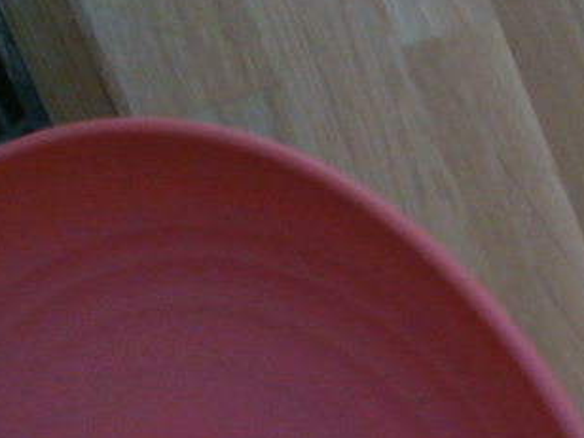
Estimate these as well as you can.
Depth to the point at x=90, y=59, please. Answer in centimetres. 25.5 cm.
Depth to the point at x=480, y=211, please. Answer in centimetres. 32.3 cm.
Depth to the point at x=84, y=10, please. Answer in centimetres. 25.5 cm.
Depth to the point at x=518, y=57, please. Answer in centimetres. 35.3 cm.
